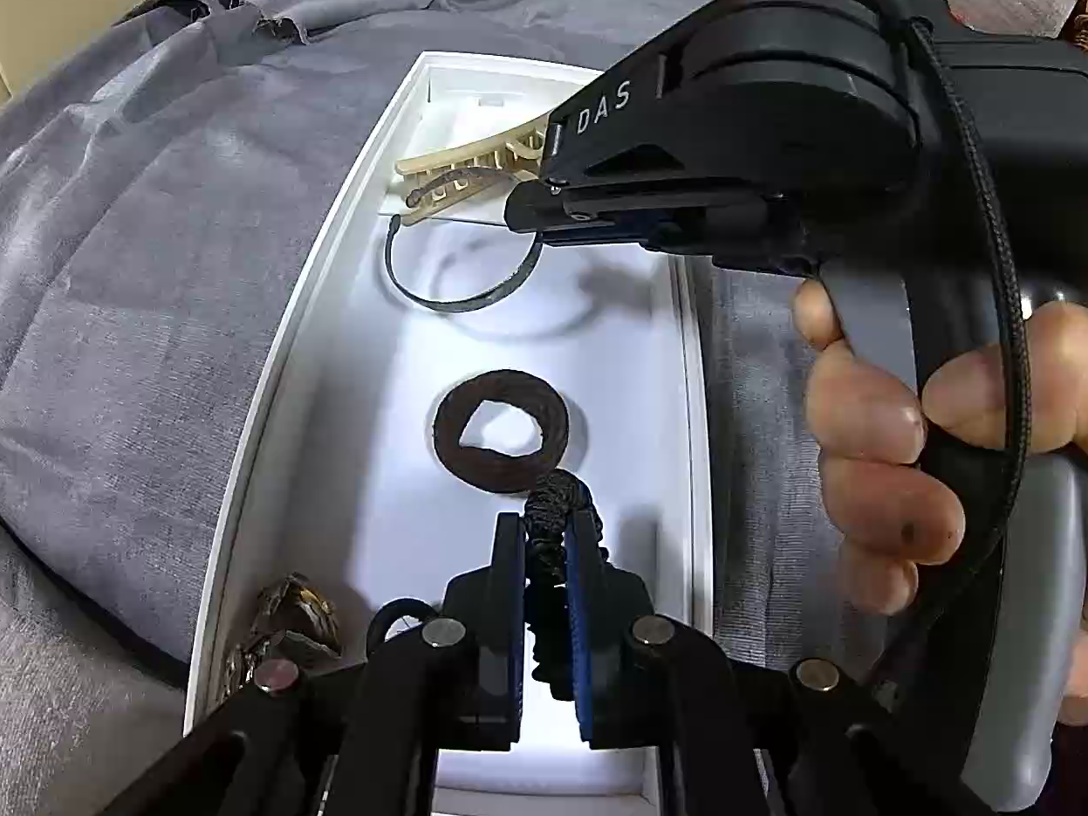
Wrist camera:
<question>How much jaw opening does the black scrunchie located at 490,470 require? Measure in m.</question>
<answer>About 0.045 metres</answer>
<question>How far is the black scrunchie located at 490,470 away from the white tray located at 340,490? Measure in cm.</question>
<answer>About 5.1 centimetres</answer>
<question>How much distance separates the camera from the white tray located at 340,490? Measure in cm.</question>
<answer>About 17.0 centimetres</answer>
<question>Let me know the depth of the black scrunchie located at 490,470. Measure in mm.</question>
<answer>About 172 millimetres</answer>
